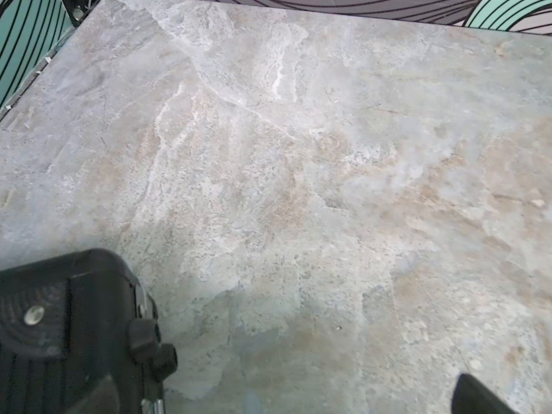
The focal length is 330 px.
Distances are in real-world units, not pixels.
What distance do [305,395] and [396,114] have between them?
202 millimetres

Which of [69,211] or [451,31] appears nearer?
[69,211]

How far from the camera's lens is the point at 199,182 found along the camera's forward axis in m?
0.225

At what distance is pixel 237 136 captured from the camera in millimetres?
248

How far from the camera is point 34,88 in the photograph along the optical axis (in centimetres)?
28.9

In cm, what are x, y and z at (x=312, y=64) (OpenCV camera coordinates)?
(3.3, -12.1, 29.7)

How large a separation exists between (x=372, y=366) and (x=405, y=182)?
116 mm

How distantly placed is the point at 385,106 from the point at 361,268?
13.9cm

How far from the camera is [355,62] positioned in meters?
0.300

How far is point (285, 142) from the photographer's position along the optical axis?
24.4 centimetres

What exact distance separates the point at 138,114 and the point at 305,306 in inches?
7.43

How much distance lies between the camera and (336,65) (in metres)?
0.297

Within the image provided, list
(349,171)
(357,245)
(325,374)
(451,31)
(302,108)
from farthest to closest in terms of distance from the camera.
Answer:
1. (451,31)
2. (302,108)
3. (349,171)
4. (357,245)
5. (325,374)

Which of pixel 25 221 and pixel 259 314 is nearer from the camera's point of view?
pixel 259 314

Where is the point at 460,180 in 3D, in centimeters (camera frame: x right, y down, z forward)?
(12.8, -1.7, 22.7)

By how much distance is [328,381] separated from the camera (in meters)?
0.162

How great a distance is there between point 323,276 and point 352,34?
0.800 ft

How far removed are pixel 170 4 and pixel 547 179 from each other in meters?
0.376

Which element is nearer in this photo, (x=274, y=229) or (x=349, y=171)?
(x=274, y=229)

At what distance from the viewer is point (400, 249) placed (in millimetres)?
200

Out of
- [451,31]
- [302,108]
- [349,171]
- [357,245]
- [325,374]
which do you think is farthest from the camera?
[451,31]

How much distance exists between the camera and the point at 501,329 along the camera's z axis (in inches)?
6.90

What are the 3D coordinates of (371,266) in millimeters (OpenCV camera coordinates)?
(55, 32, 193)
